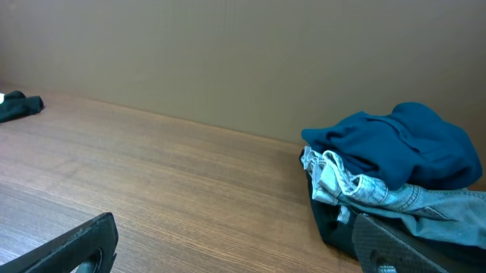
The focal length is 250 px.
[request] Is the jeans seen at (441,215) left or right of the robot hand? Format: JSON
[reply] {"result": "right"}
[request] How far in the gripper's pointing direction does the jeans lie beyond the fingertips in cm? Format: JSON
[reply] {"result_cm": 18.5}
